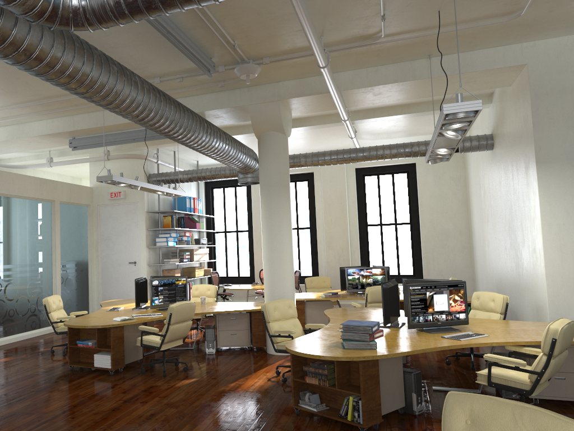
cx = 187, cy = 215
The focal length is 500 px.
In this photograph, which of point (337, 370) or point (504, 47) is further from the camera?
point (504, 47)

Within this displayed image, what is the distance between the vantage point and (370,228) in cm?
2096

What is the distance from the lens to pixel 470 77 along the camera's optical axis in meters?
7.27

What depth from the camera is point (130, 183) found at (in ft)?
27.1

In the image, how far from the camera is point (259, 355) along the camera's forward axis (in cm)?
816

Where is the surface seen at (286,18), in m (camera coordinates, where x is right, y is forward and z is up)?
(1.16, 5.85, 2.32)

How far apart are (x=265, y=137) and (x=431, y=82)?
8.57ft

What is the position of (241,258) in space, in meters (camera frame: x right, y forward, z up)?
(2.30, 21.31, -1.86)

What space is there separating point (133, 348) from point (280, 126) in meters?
4.30

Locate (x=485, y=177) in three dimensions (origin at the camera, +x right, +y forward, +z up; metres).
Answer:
(6.20, 10.37, 0.80)

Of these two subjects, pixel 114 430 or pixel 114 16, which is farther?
pixel 114 430

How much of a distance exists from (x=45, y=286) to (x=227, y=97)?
19.9 ft

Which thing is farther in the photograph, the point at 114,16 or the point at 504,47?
the point at 504,47

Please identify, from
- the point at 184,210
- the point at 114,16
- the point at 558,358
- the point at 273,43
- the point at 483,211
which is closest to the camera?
the point at 114,16

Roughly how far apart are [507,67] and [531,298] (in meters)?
3.35

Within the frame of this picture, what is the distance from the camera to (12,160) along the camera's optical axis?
1359cm

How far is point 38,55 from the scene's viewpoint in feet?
13.4

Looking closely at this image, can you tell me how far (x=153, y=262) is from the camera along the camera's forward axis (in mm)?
12825

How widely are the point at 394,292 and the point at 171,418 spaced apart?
319 centimetres

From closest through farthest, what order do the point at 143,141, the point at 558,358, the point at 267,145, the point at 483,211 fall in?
1. the point at 558,358
2. the point at 267,145
3. the point at 143,141
4. the point at 483,211

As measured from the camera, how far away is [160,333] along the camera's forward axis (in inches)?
296

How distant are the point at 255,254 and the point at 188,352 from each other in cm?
697

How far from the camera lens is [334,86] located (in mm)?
7119
